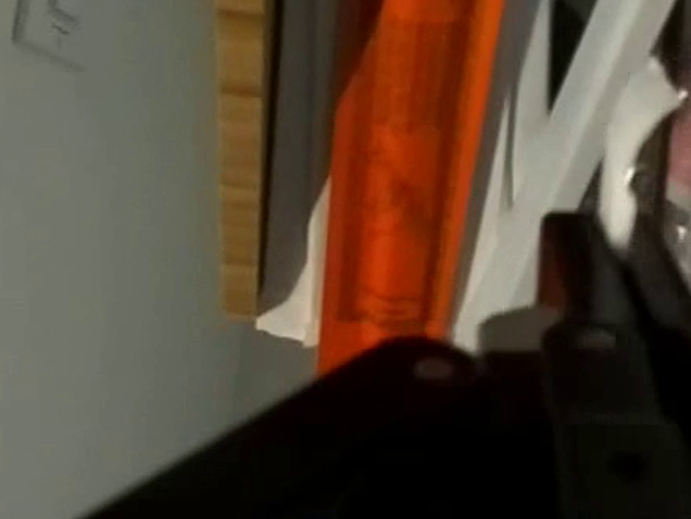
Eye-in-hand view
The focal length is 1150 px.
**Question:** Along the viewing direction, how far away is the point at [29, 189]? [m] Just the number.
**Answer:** 0.696

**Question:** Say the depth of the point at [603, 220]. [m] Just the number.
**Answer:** 0.163

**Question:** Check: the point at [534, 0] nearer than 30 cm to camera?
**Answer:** Yes.

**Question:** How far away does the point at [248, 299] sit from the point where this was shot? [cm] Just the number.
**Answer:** 25.7

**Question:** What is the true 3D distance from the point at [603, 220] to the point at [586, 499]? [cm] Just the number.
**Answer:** 7.6

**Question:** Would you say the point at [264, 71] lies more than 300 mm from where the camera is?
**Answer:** No.

